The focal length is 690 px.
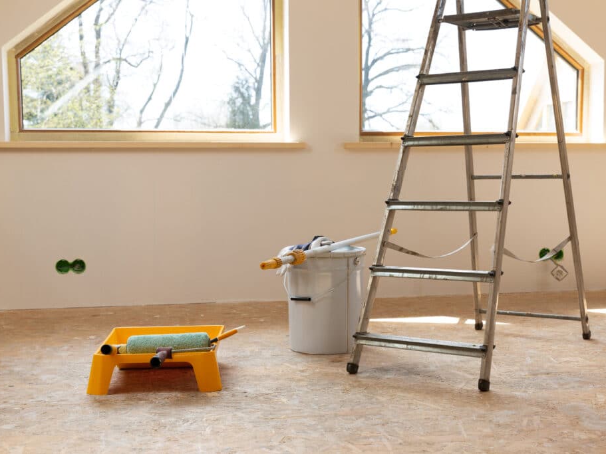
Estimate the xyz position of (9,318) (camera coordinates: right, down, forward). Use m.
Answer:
(-1.54, 0.48, 3.58)

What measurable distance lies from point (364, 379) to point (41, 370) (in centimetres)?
122

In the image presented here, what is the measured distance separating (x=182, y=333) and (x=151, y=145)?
1571 mm

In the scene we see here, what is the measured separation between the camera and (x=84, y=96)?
390 centimetres

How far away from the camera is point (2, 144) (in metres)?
3.71

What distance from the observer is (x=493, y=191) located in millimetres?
4200

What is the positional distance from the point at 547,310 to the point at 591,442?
1918mm

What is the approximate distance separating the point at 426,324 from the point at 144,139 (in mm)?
1900

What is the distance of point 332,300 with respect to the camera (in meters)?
2.82

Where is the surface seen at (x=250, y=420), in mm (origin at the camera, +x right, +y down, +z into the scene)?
(-156, 574, 2033)

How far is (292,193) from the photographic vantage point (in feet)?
13.2

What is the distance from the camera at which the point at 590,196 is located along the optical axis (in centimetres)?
427

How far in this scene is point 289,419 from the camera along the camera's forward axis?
6.67 ft

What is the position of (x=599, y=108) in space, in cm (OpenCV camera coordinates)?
(184, -74, 431)

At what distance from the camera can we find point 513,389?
232 cm

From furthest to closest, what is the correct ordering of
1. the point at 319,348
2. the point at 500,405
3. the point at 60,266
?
the point at 60,266 → the point at 319,348 → the point at 500,405

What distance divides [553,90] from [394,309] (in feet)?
4.76

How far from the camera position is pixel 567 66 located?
4.40 m

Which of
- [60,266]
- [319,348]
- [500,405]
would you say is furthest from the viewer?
[60,266]

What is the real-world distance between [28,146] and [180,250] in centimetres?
101

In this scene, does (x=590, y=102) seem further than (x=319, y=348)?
Yes

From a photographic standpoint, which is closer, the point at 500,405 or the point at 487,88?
the point at 500,405
